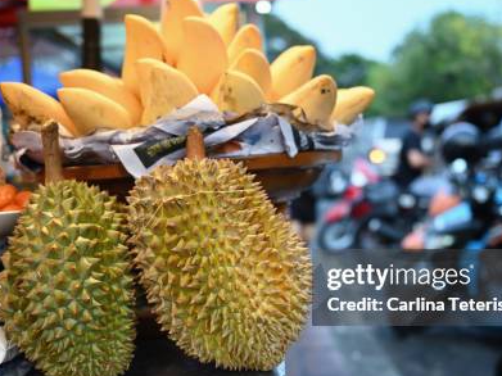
the green spiky durian near 218,262_width	20 cm
viewer distance to the durian near 69,286	114 cm
the green spiky durian near 218,262 depth	116 cm
the green spiky durian near 218,262 length	28 cm
